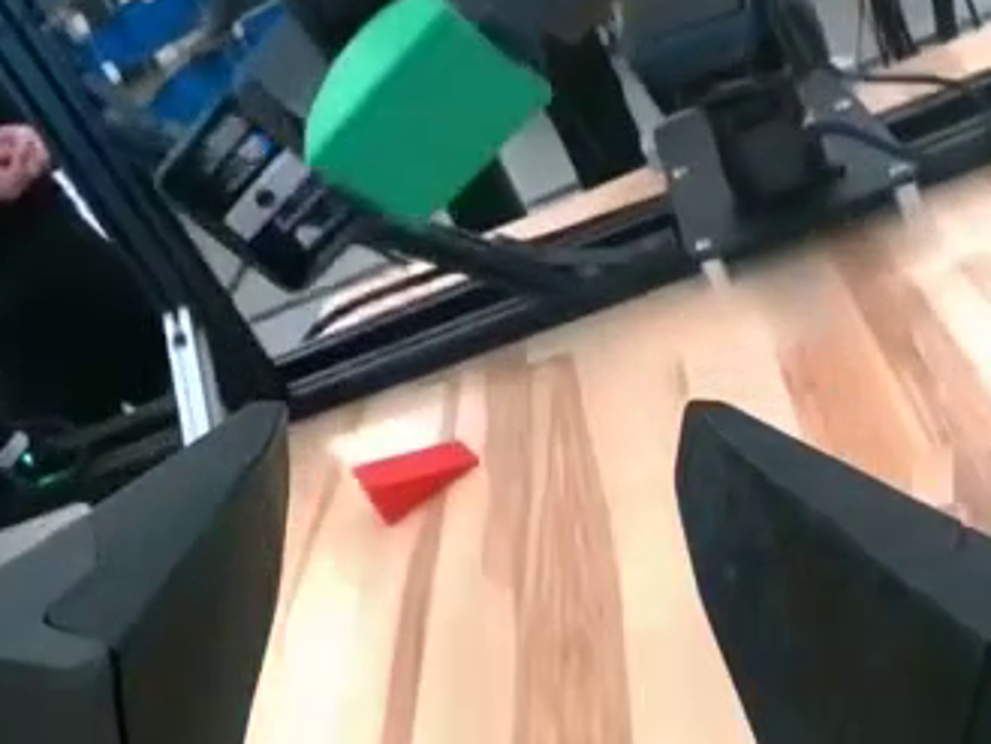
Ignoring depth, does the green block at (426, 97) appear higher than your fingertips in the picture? Yes.
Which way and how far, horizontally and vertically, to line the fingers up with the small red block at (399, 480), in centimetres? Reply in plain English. Move 0.8 centimetres left and 22.4 centimetres down to align with the small red block at (399, 480).
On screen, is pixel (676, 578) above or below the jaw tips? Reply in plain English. In the picture, pixel (676, 578) is below the jaw tips.
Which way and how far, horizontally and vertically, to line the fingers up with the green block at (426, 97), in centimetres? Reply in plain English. Move 0.5 centimetres left and 2.3 centimetres up to align with the green block at (426, 97).
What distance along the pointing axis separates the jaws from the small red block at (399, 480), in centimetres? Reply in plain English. Approximately 34.8 centimetres.
